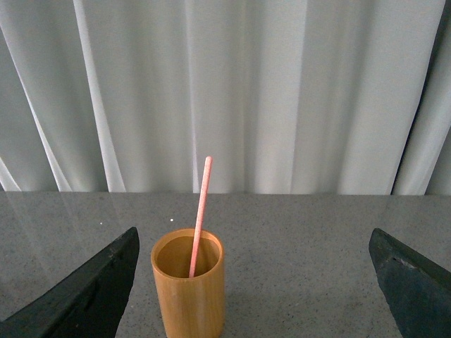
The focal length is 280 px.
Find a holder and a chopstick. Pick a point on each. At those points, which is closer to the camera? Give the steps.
Holder: pixel (189, 285), depth ~ 28.1 cm
Chopstick: pixel (201, 212), depth ~ 33.6 cm
Compare the depths: 28.1 < 33.6
Closer: holder
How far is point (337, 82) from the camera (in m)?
0.531
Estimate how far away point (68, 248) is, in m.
0.504
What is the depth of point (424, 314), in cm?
7.6
